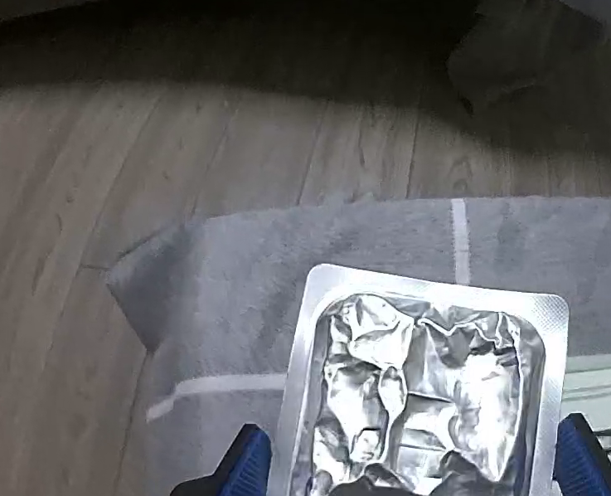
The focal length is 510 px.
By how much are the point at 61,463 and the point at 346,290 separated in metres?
0.450

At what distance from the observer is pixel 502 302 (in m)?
0.123

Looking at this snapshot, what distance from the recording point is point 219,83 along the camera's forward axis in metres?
0.682

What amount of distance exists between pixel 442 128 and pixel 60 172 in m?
0.500

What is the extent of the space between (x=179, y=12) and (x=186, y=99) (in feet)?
0.768

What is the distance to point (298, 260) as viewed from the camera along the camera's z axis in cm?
26.2

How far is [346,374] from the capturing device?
121mm

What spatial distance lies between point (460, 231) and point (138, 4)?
31.82 inches

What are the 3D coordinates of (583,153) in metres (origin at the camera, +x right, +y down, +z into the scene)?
(0.350, -0.131, 0.582)

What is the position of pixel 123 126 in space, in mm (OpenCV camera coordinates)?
(-254, -167, 657)

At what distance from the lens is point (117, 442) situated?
1.464 ft

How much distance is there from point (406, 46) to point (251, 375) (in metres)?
0.611

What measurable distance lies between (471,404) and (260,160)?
51.9cm

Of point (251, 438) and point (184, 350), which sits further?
point (184, 350)

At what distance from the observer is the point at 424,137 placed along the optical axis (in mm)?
604

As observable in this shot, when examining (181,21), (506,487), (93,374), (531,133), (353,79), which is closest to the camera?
(506,487)

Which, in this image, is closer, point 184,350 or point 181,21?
point 184,350

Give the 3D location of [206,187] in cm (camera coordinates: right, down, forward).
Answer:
(-11.7, -7.1, 58.8)

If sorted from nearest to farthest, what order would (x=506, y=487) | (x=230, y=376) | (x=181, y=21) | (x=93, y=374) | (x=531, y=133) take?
(x=506, y=487) < (x=230, y=376) < (x=93, y=374) < (x=531, y=133) < (x=181, y=21)

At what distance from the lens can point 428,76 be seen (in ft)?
2.178

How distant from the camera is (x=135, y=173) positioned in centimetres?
61.1

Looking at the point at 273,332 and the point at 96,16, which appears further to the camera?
the point at 96,16

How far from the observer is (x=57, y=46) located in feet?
2.580
